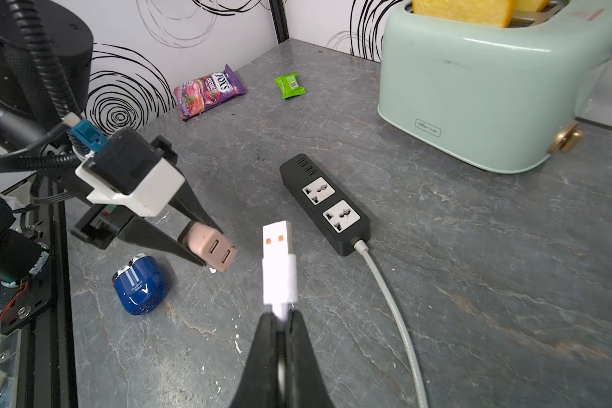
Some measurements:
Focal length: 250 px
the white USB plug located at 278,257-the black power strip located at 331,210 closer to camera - the white USB plug
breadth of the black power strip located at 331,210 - 2.1 in
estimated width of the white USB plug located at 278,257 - 0.5 in
